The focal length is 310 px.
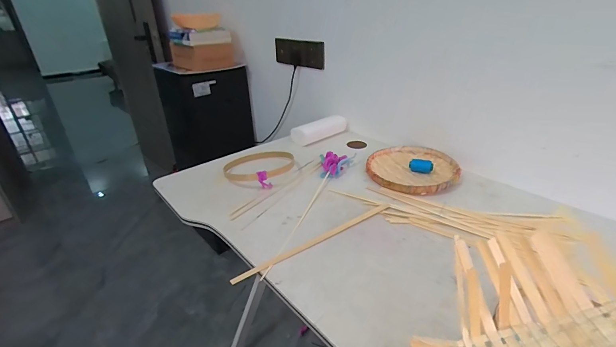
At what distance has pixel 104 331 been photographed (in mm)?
1141

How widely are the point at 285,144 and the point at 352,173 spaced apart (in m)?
0.256

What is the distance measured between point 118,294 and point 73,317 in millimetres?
158

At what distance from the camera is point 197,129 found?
1.390 meters

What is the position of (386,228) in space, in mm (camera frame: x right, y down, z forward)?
(147, 104, 586)

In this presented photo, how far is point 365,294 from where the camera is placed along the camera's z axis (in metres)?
0.454

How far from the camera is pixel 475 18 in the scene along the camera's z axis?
2.961ft

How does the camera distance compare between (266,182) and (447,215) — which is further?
(266,182)

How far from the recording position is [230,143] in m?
1.482

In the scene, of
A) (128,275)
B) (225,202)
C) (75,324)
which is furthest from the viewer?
(128,275)

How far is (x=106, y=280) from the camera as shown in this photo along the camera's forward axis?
60.10 inches

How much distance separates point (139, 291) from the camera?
131.1 centimetres

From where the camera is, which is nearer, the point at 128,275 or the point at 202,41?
the point at 202,41

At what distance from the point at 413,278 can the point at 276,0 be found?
117.7 cm

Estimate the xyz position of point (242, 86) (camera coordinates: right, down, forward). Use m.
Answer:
(-0.288, -0.385, 1.377)

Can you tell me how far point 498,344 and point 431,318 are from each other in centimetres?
13.6

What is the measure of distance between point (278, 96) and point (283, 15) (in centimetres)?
36.2

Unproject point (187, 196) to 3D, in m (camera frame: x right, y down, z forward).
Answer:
(-0.311, 0.058, 0.800)

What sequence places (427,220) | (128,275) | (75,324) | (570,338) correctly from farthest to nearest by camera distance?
(128,275) → (75,324) → (427,220) → (570,338)

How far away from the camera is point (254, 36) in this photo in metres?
1.319

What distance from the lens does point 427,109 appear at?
102.3 centimetres

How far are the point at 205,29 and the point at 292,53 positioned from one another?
1.315 feet

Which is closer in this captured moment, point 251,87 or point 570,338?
point 570,338
